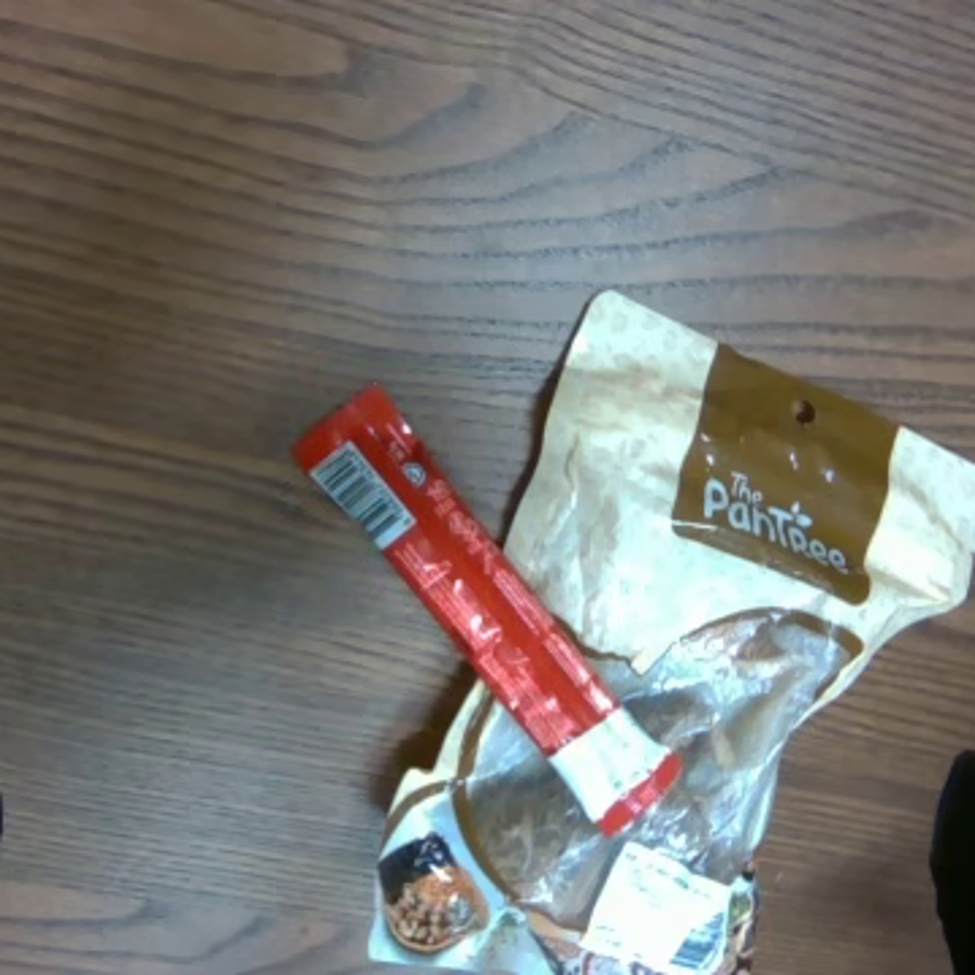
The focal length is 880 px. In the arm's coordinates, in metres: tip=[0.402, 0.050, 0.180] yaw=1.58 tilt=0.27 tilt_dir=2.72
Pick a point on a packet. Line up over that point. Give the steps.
Packet: at (748, 526)
Going straight down, the gripper lands at: (384, 480)
Offset right in the image ≈ 0.108 m
Offset up in the image ≈ -0.012 m
Image right, in the arm's axes = (cos(yaw), sin(yaw)) = (cos(1.58), sin(1.58)) = (-0.009, 1.000)
Image up, in the arm's axes = (-sin(yaw), cos(yaw)) = (-1.000, -0.009)
Move = offset right * image right + offset up * image up = 0.108 * (-0.009, 1.000) + (-0.012) * (-1.000, -0.009) = (0.011, 0.108) m
Target = tip + move = (0.402, 0.050) + (0.011, 0.108) = (0.413, 0.158) m
Length of the move = sqrt(0.011^2 + 0.108^2) = 0.109 m
Already lined up (within 0.02 m)? 0.109 >= 0.02, so no
